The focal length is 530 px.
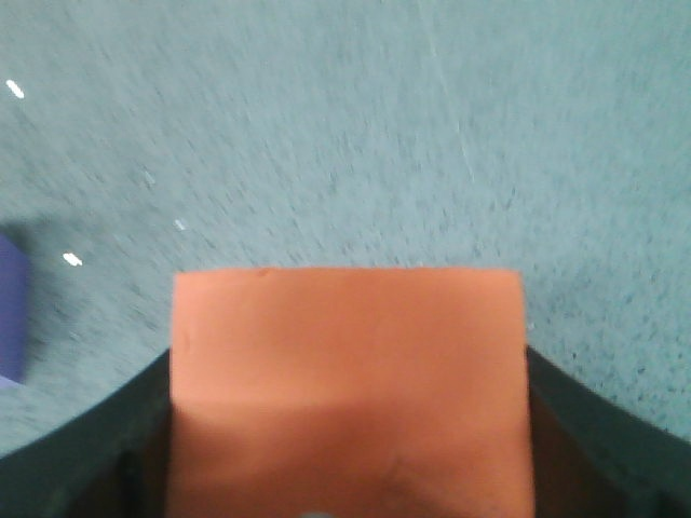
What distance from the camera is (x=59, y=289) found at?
24.3 centimetres

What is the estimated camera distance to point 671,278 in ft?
0.86

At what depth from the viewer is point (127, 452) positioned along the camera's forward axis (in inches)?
2.76

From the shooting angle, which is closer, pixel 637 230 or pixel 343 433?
pixel 343 433

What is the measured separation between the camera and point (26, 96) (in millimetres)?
298

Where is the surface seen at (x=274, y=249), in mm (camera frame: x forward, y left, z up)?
(262, 36, -7)

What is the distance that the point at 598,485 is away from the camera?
6.8cm

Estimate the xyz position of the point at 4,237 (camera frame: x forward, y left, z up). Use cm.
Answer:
(23.2, 14.8, -0.1)

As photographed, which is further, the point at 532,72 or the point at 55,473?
the point at 532,72

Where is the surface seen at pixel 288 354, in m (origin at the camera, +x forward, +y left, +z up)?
(0.083, 0.009, -0.019)

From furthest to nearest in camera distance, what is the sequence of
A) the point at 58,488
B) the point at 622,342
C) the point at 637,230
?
the point at 637,230
the point at 622,342
the point at 58,488

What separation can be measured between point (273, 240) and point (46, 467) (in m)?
0.20

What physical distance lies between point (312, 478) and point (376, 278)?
0.03 meters

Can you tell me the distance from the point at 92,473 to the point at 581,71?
0.34 metres

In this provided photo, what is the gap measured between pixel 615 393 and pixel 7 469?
238mm

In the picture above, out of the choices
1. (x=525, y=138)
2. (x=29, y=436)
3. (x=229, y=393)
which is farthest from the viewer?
(x=525, y=138)

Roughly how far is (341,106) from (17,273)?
183 mm

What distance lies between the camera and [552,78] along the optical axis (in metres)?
0.32

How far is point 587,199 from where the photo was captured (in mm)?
283

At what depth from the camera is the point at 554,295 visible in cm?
25.7

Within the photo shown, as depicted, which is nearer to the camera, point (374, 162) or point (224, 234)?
point (224, 234)

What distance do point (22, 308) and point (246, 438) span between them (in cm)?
19.9

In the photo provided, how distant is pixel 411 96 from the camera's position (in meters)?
0.31
